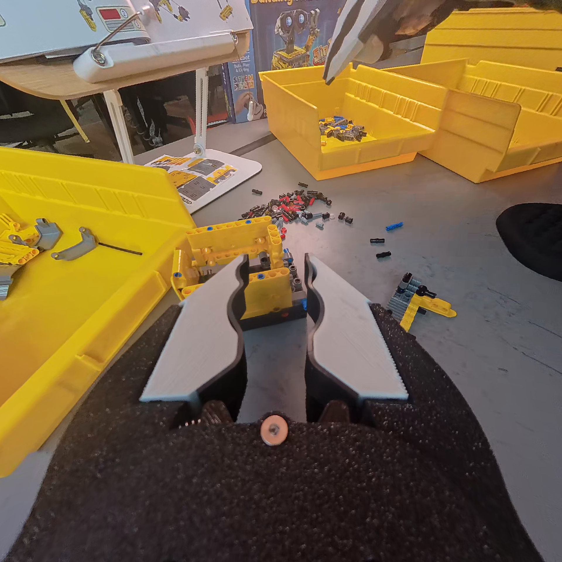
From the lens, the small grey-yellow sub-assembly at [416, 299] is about 220 mm away.
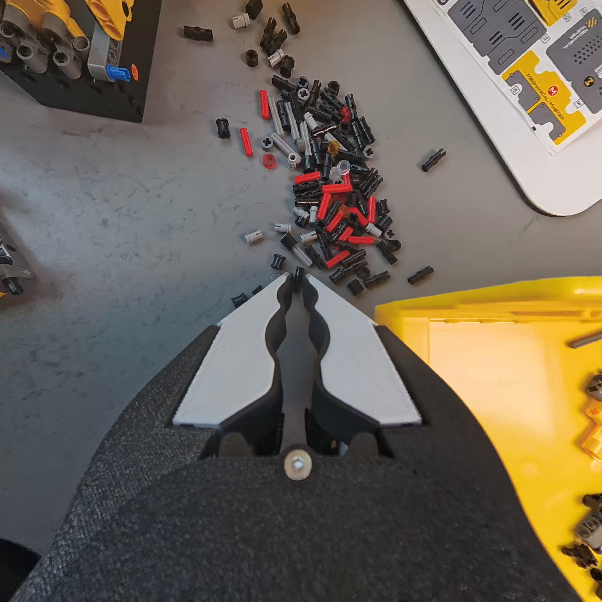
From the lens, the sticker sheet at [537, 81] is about 161 mm away.
